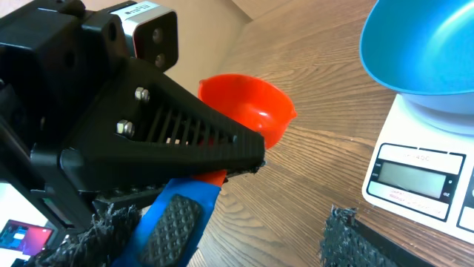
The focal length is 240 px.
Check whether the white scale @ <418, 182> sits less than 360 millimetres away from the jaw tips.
yep
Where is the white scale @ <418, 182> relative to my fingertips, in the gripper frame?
161 millimetres right, 56 millimetres down, 101 millimetres forward
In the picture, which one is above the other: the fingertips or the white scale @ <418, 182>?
the white scale @ <418, 182>
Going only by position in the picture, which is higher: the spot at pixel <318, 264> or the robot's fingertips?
the robot's fingertips
